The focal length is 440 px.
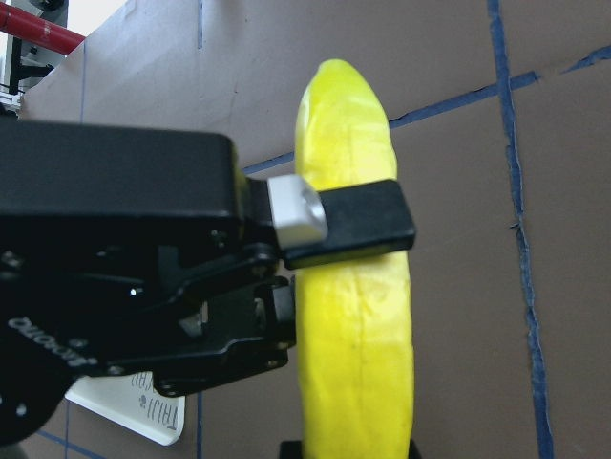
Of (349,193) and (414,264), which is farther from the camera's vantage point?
(414,264)

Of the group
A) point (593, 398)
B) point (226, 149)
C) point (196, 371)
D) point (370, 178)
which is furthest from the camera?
point (593, 398)

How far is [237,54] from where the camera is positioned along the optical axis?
0.577m

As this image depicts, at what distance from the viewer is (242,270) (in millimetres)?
118

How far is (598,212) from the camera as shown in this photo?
299mm

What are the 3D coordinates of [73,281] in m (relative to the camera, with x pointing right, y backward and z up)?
(-0.059, -0.111, -0.013)

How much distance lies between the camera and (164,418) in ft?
1.961

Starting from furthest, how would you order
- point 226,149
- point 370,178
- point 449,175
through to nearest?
point 449,175, point 370,178, point 226,149

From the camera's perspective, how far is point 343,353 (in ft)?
0.376

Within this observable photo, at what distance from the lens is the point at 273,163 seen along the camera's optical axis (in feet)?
1.678

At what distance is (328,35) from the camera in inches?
18.70

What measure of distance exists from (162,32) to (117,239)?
28.15 inches

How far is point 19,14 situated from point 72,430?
0.935m

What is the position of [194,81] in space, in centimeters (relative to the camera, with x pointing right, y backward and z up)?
(-16.2, -63.7, 21.1)

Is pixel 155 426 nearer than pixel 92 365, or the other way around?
pixel 92 365

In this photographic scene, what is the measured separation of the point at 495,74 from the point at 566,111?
0.211ft

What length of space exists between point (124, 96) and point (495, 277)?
693mm

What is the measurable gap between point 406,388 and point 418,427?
28.8 centimetres

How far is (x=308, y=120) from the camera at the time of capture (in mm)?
137

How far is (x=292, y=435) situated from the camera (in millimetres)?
451

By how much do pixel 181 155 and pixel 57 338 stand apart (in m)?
0.070

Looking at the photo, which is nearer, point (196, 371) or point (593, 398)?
point (196, 371)

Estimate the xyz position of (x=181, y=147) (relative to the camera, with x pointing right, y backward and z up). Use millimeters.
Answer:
(-29, -104, 19)
